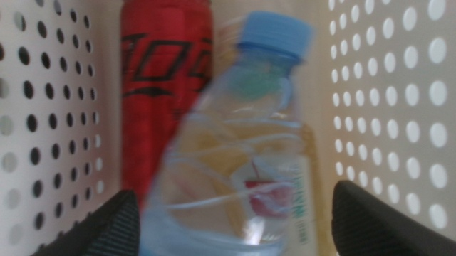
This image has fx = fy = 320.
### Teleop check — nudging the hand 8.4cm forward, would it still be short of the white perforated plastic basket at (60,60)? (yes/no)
No

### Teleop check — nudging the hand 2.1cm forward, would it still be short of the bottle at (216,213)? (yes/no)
Yes

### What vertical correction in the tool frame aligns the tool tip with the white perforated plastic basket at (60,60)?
Up by 4.6cm

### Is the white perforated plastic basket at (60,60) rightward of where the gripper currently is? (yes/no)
No

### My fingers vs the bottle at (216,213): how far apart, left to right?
Left by 1.0cm

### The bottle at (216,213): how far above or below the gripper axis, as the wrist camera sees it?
Down by 3.2cm

